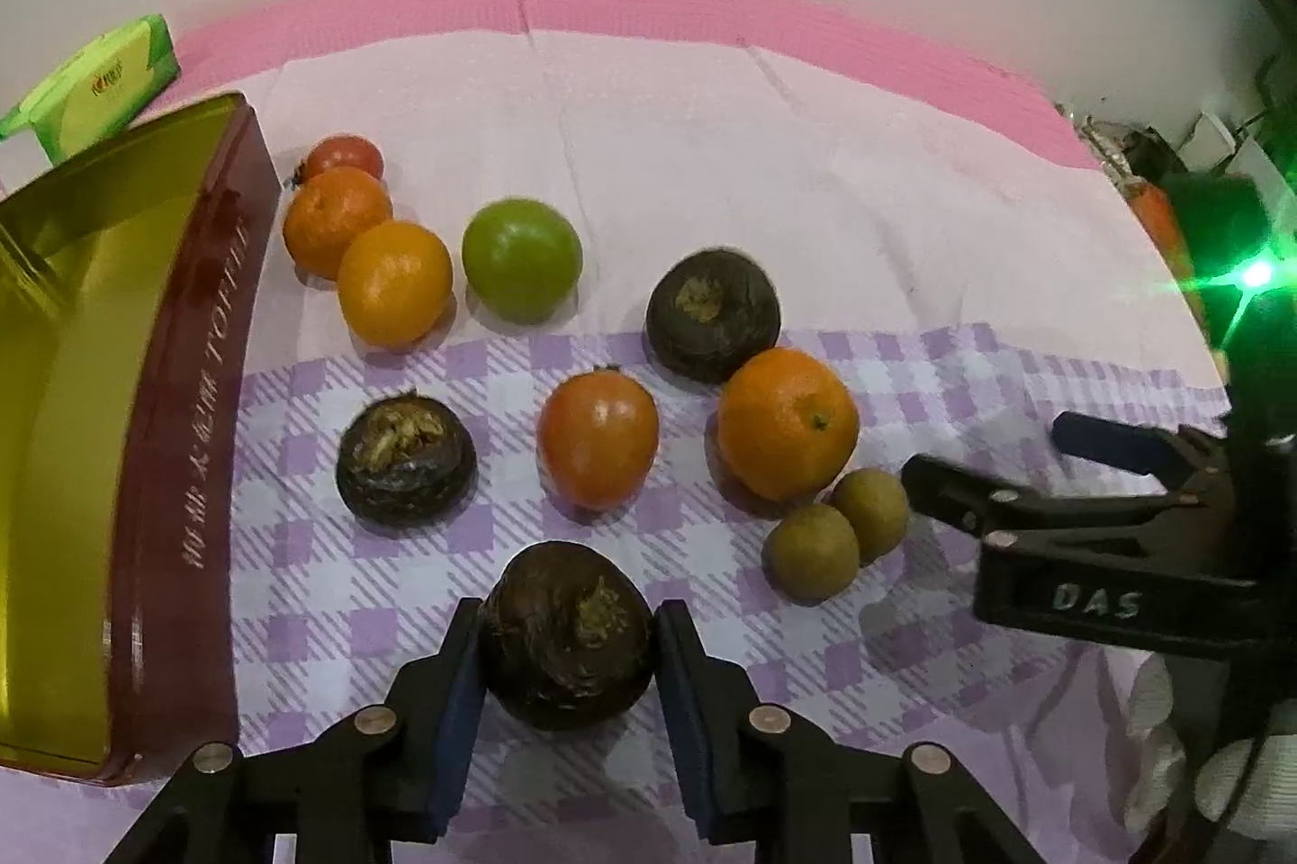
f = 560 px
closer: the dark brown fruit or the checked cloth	The dark brown fruit
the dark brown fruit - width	1.3 inches
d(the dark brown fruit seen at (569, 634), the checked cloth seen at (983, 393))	7.1 inches
